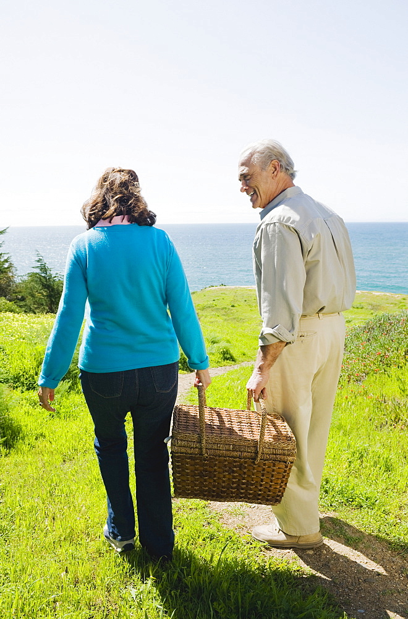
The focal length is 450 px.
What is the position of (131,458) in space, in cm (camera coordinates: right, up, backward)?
(-69, -142, -425)

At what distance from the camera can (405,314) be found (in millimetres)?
8633

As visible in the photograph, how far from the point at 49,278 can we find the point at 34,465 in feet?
79.1

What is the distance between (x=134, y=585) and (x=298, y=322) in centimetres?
175

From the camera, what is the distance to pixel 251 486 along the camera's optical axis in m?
2.52

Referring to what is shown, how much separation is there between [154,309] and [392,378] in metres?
4.67

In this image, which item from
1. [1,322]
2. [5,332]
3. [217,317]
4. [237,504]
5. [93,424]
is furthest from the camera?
[217,317]

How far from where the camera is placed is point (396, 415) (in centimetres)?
506

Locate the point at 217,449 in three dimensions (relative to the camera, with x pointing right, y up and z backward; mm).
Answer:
(73, -770, -2453)

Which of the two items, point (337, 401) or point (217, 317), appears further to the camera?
point (217, 317)

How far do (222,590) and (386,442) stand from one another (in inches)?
104

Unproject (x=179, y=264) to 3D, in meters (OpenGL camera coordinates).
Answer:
(-0.14, 0.25, -2.48)

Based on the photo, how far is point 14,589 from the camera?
2.39 metres

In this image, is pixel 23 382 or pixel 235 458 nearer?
pixel 235 458

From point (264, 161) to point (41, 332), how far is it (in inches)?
273

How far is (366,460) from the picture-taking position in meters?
4.09

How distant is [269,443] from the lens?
2.45 meters

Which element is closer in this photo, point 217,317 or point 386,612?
point 386,612

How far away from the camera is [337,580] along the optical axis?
269cm

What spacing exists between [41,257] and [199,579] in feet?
85.2

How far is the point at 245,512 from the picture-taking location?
3420mm

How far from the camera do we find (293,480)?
2883 millimetres

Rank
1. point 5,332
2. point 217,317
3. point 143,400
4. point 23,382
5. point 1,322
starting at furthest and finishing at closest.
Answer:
point 217,317, point 1,322, point 5,332, point 23,382, point 143,400
